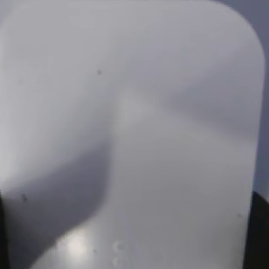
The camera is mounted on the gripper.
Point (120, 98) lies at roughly 10.1 centimeters from the camera.
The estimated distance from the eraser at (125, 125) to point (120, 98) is 0.7 centimeters.
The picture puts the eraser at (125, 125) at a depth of 10.3 centimeters.
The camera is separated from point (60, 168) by 10.6 centimeters.
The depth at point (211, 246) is 11.2 centimeters.
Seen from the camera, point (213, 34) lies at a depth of 9.7 centimeters.
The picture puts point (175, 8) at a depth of 9.5 centimeters.
